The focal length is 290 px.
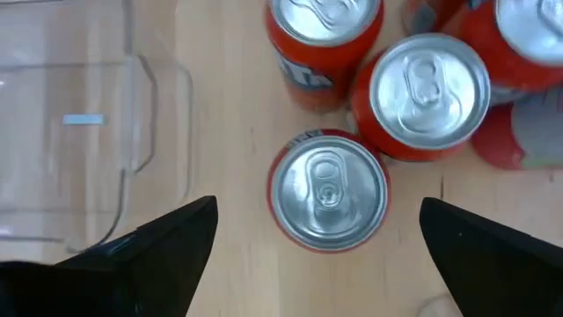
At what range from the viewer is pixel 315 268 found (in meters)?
0.254

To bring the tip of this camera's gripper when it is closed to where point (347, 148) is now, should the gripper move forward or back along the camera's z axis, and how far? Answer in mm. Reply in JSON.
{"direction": "forward", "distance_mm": 26}

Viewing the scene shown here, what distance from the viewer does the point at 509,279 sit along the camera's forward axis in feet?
0.216

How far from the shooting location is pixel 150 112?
0.276 m

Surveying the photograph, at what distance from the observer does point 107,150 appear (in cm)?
27.8

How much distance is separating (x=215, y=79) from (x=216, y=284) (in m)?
0.192

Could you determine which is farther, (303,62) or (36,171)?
(36,171)

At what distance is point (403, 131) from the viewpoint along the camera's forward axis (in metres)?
0.134

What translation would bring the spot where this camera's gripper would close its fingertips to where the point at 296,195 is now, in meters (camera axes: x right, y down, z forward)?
(-0.004, -0.003, 0.027)

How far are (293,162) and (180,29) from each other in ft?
0.715

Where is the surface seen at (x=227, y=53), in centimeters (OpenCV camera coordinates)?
(-5.4, -10.4, 27.2)

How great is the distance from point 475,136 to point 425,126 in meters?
0.138

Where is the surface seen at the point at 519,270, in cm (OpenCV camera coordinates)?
(5.3, 2.4, 6.3)

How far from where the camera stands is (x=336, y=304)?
9.86 inches

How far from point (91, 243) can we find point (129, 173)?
78 mm

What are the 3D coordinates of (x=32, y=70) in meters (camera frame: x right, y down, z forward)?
(-0.259, -0.095, 0.290)

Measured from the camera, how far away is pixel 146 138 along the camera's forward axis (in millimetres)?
275

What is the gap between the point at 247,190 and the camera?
0.864 feet

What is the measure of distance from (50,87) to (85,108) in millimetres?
46

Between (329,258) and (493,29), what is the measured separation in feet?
0.655

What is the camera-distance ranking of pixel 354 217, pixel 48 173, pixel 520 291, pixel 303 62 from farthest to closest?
pixel 48 173, pixel 303 62, pixel 354 217, pixel 520 291

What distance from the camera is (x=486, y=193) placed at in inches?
9.56

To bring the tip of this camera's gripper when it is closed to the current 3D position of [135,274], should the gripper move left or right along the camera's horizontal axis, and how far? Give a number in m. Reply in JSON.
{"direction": "left", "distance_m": 0.042}

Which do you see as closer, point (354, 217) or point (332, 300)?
point (354, 217)

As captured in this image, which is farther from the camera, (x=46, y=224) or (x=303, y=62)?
(x=46, y=224)

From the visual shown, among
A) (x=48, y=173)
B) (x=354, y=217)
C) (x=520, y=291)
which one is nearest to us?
(x=520, y=291)

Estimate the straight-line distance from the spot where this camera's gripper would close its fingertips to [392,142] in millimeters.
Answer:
58
